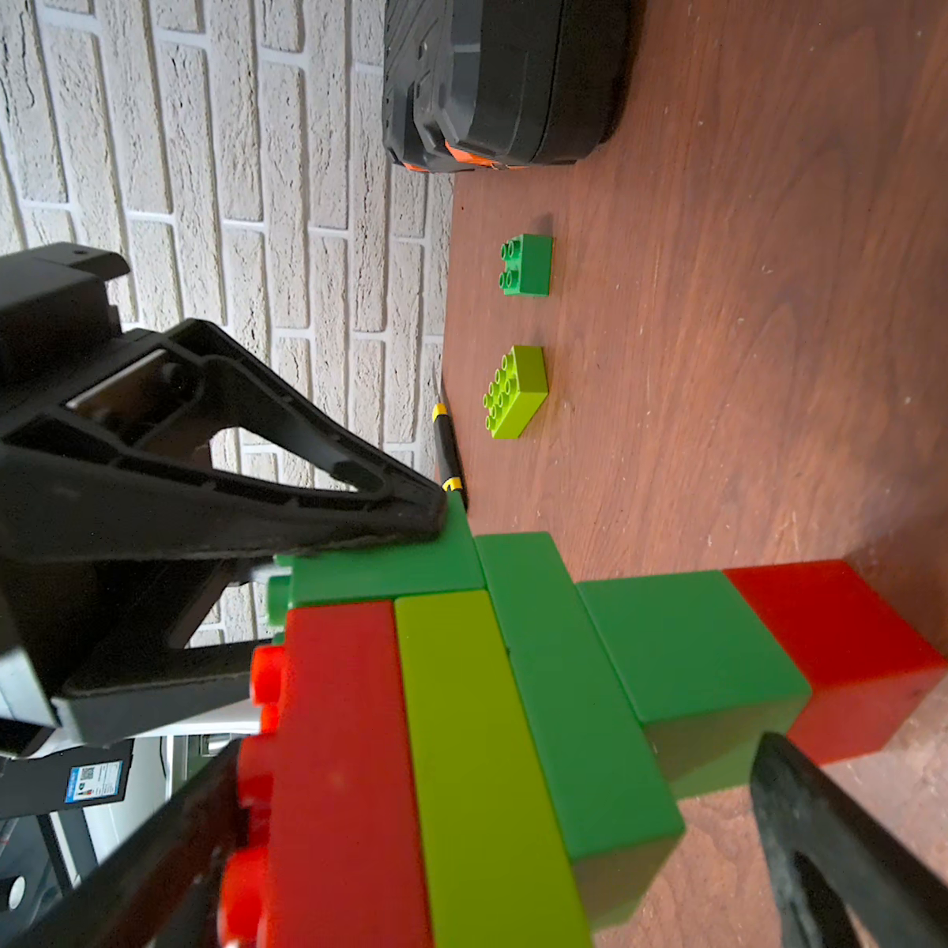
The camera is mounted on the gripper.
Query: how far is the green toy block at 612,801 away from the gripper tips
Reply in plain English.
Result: Something like 2 cm.
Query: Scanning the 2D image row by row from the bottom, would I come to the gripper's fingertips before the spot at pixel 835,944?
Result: No.
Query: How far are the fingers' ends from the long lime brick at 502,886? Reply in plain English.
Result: I estimate 3 cm.
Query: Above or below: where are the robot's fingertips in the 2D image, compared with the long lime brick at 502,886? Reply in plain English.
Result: In the 2D image, the robot's fingertips are above the long lime brick at 502,886.
